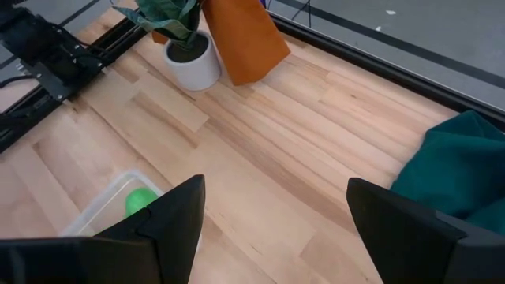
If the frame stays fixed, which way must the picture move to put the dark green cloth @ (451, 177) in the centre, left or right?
left
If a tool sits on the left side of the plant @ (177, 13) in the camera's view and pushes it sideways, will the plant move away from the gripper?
no
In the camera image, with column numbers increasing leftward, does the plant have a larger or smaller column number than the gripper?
larger
